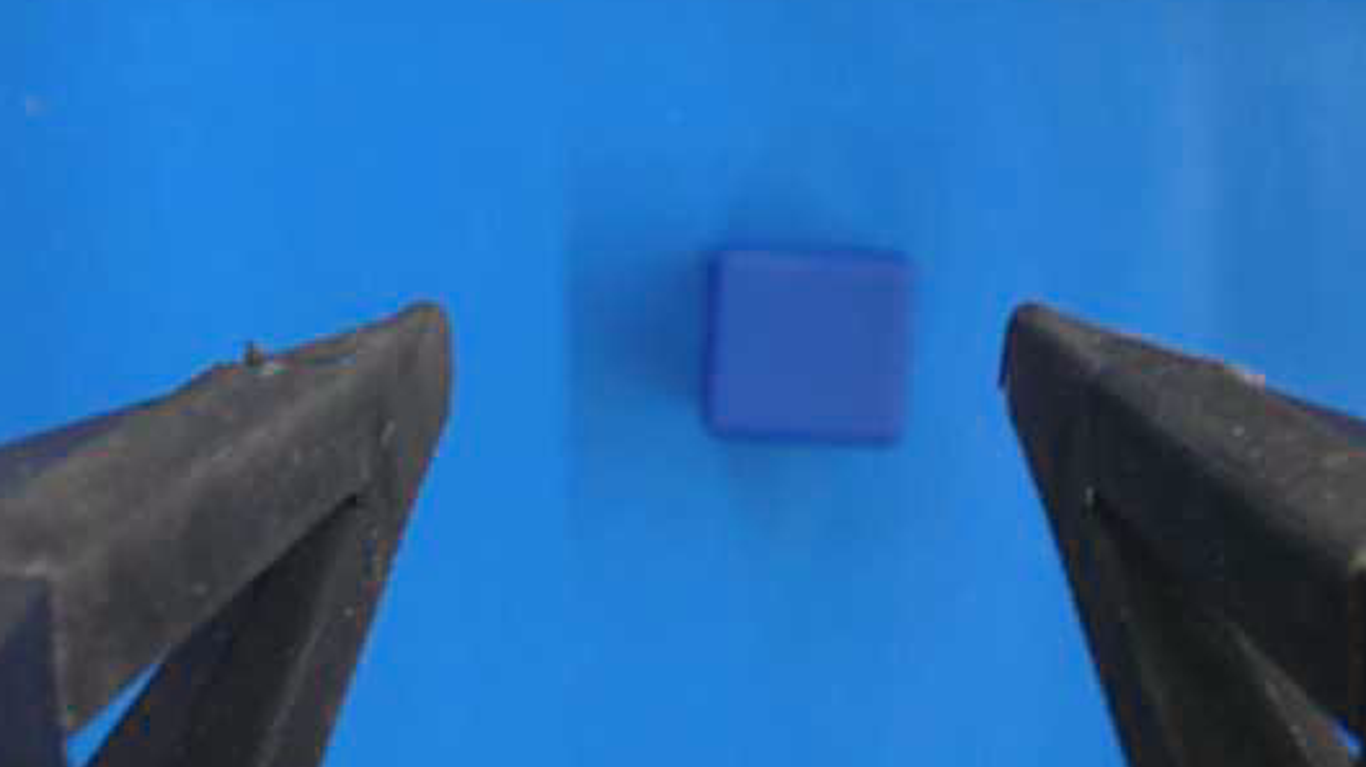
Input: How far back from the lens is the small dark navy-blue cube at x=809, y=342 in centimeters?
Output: 31.9 cm
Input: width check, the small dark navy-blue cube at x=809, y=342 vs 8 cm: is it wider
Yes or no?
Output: no
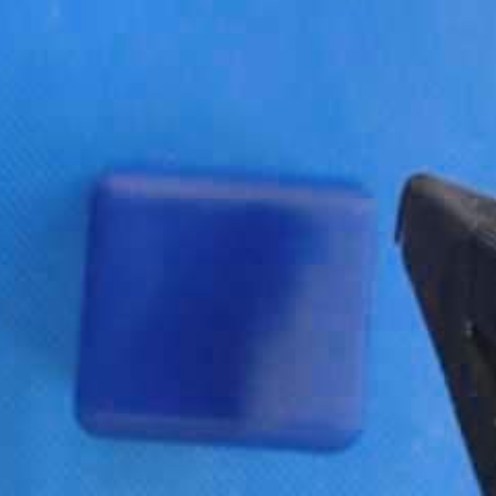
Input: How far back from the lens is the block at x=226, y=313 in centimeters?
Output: 18.3 cm
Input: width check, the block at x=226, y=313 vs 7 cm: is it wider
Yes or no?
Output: no
